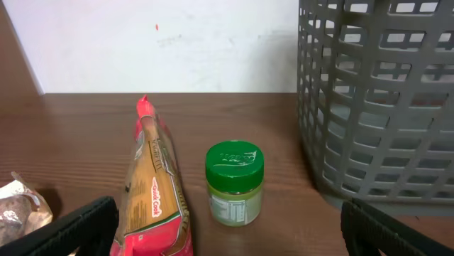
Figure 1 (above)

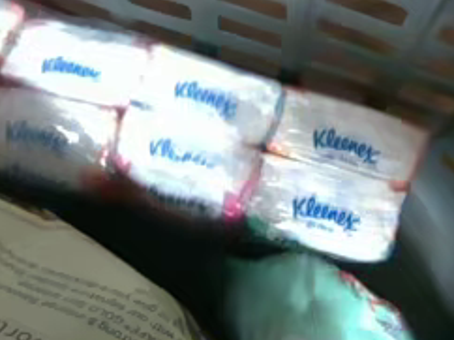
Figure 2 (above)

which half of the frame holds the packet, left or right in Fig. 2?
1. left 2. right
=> 2
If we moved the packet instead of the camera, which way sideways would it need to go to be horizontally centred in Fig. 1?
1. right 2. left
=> 1
